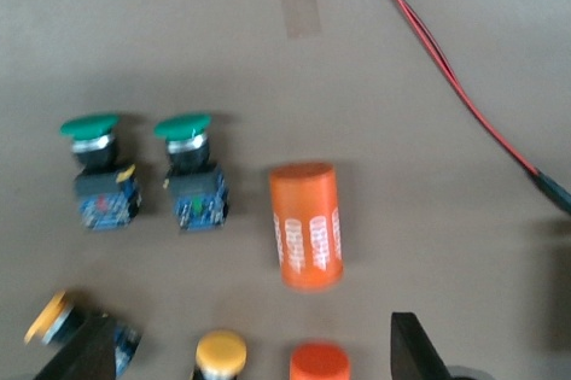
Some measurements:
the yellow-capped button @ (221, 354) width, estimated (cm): 3.8
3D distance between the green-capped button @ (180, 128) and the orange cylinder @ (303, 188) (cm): 9.0
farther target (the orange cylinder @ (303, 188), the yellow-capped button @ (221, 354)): yellow-capped button
